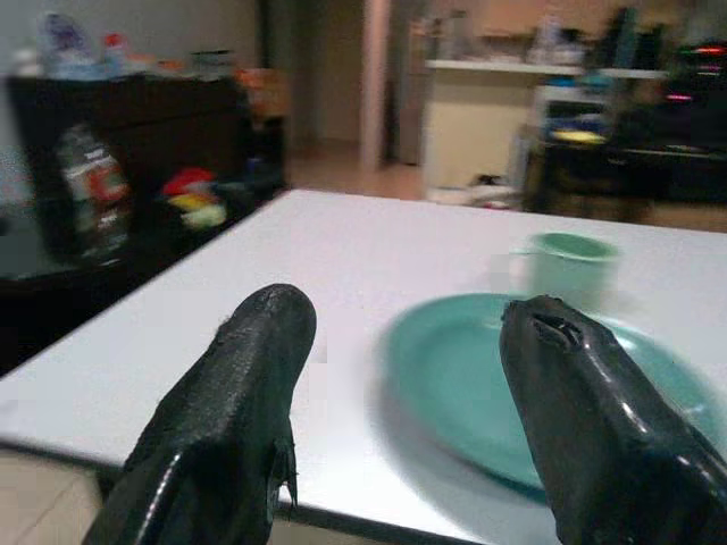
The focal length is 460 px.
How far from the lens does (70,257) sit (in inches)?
43.60

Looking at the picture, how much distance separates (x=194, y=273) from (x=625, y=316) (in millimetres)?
455

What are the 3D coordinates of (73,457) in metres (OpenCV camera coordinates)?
(-0.177, 0.112, 0.277)

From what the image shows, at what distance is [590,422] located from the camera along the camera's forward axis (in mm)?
65

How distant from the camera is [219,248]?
1.910 ft

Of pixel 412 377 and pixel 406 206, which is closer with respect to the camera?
pixel 412 377

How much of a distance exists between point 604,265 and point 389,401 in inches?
9.37

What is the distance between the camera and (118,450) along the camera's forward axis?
11.11 inches

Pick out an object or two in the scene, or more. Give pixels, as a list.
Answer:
- plate (500,374)

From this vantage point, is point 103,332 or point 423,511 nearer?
point 423,511

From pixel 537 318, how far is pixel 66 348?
400 millimetres

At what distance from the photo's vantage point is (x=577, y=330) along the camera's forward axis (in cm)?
7.4

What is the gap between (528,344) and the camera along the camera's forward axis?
8.4 centimetres

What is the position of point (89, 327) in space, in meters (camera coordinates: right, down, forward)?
(-0.241, 0.048, 0.398)

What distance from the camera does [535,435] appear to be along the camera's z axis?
0.08 m

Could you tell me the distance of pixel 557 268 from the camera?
42.1 centimetres

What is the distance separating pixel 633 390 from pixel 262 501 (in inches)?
2.16

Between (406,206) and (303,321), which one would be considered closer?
(303,321)
